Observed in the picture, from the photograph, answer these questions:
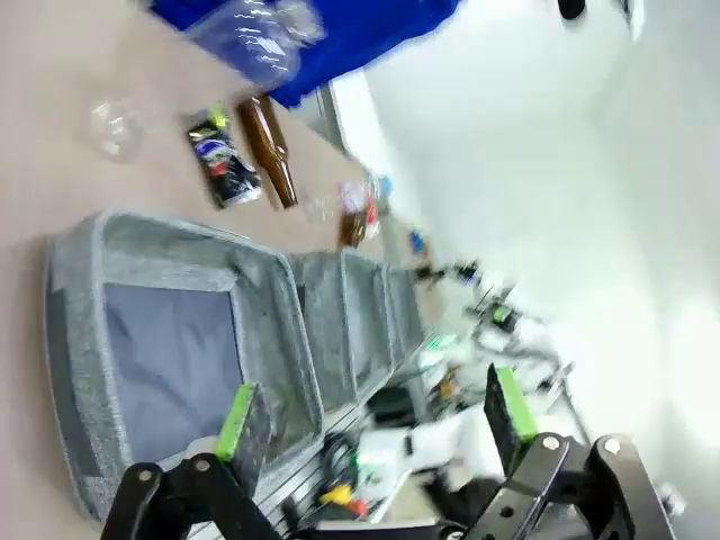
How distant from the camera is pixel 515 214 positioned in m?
3.558

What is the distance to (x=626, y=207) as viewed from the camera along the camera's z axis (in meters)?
3.194

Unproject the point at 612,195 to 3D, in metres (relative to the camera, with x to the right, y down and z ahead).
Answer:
(2.332, -0.747, 3.233)

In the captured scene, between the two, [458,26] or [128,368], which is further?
[458,26]

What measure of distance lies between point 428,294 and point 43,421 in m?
2.516

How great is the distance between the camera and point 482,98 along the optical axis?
314.6 centimetres

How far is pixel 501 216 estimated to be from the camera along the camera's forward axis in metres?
3.608

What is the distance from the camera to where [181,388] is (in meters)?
0.353

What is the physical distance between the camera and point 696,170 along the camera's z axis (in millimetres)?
2267

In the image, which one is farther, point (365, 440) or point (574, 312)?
point (574, 312)

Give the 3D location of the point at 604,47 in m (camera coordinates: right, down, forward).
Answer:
(1.898, -1.772, 2.417)

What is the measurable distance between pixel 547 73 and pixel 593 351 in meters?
2.484

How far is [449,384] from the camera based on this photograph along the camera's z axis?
2.558m

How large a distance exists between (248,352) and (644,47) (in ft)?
11.885

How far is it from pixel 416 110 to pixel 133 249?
132.42 inches

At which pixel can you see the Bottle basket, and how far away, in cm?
(79, 339), 21.2 cm

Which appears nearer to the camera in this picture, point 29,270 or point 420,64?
point 29,270

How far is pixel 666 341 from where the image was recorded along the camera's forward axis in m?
2.934
